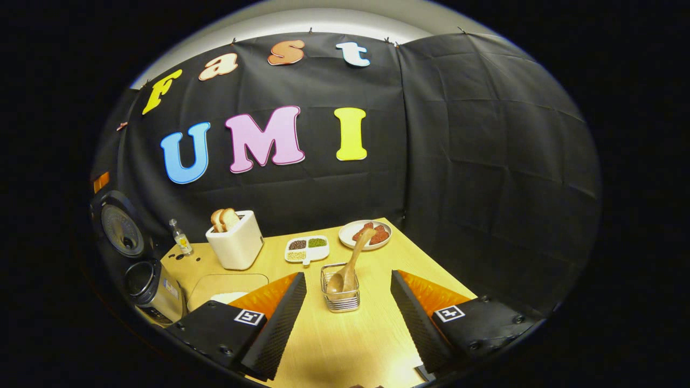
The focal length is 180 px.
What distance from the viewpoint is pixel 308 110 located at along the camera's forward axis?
2.373ft

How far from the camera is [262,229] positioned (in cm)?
78.0

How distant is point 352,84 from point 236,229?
3.133ft

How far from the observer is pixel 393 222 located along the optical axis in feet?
3.432

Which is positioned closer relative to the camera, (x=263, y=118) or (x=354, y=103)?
(x=263, y=118)

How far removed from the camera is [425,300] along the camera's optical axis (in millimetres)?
82

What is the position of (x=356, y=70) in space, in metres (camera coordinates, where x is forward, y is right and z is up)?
(0.745, 0.055, 0.851)

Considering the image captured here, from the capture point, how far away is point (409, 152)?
0.959m

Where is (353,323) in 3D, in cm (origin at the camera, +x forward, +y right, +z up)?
(27.7, 1.6, -30.7)

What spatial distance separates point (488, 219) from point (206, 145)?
55.78 inches

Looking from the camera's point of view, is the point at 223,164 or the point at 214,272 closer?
the point at 214,272

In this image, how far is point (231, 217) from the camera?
492 millimetres

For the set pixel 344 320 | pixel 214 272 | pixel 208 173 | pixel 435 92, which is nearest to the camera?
pixel 344 320

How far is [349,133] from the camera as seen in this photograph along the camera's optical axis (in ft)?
2.692

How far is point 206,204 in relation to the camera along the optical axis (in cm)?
64.3

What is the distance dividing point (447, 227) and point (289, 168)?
35.79 inches

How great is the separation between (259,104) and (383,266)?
3.002 feet
